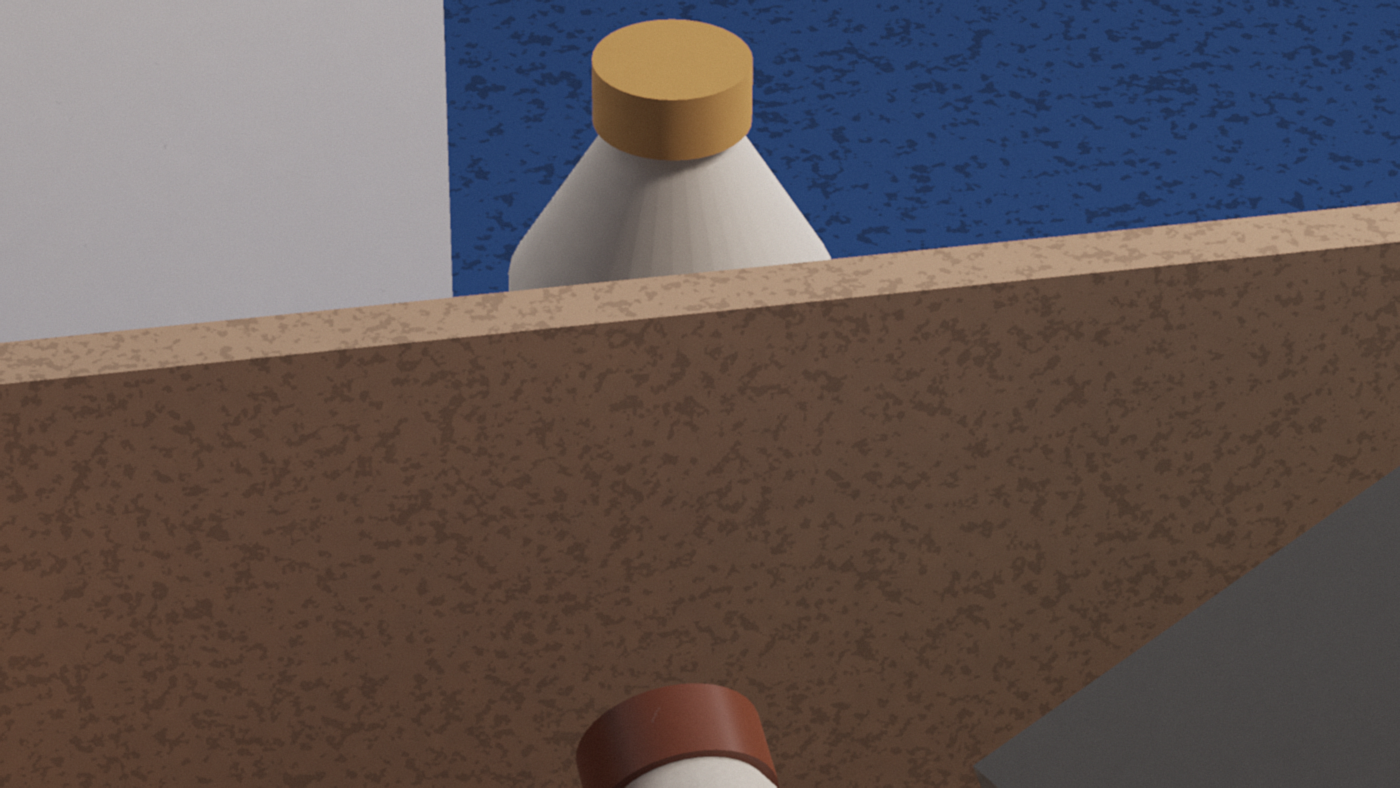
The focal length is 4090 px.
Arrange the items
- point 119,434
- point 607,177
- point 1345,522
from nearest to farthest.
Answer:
1. point 1345,522
2. point 119,434
3. point 607,177

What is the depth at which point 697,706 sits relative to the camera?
25.08 inches

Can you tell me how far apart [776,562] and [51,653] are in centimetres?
12.3

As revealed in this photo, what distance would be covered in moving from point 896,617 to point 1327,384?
3.32 inches

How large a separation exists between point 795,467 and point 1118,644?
7.5cm

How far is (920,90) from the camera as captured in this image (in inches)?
100.49

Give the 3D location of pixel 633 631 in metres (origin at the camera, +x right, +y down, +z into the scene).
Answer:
(-0.011, 0.041, 0.702)

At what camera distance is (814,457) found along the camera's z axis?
0.69m

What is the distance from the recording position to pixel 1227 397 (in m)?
0.70

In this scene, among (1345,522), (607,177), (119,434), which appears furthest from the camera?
(607,177)

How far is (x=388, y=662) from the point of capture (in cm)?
69.5

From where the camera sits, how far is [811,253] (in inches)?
30.85

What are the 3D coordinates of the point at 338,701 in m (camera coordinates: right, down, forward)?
(-0.062, 0.052, 0.698)

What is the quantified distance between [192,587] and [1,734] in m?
0.04

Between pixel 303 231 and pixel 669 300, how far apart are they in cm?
39.7

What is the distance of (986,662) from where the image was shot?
72.1cm

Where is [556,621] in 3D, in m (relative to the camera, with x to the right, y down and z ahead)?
(-0.024, 0.039, 0.697)

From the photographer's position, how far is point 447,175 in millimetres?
1085

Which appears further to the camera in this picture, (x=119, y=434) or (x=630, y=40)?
(x=630, y=40)

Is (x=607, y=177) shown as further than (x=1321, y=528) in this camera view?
Yes

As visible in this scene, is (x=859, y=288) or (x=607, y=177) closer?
(x=859, y=288)

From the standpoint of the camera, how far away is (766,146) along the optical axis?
2495mm

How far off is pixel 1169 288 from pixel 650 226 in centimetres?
12.0
